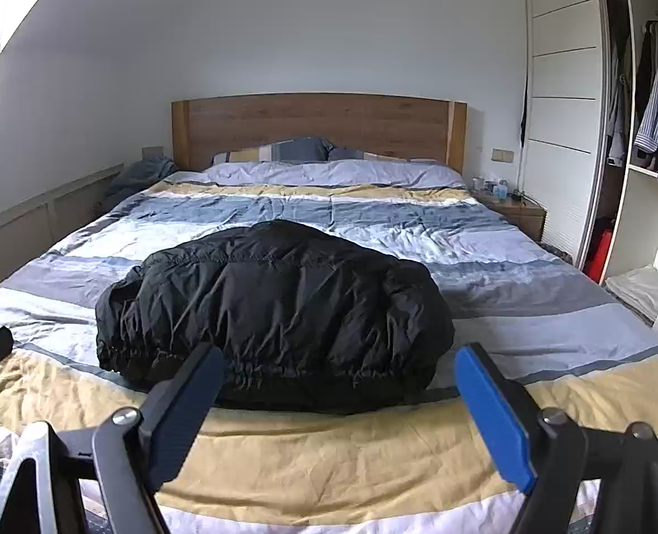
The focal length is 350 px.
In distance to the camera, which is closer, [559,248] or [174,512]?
[174,512]

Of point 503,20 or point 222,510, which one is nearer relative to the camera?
point 222,510

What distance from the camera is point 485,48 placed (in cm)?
174.3

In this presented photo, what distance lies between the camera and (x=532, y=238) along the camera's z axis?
1876mm

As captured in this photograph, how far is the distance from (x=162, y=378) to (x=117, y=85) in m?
2.292

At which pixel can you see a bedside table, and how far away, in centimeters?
[518, 211], 181.8 centimeters

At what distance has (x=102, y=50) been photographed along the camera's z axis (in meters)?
1.475

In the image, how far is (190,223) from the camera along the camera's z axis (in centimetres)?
113.5

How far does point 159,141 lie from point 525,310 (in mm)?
2264

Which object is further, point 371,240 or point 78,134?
point 78,134

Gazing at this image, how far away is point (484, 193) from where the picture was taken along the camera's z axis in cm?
198.1

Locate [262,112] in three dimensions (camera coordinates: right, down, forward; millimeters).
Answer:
(-409, -927, 1905)

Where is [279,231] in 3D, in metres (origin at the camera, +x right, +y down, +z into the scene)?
(-0.086, -0.061, 0.586)

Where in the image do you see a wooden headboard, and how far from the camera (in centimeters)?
(317,127), 194.5 centimeters

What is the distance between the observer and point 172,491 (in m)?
0.303

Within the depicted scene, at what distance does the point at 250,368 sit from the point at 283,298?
0.100 metres

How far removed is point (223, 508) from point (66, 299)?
624 mm

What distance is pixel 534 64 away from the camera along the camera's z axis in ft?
5.589

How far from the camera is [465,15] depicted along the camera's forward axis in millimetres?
1656
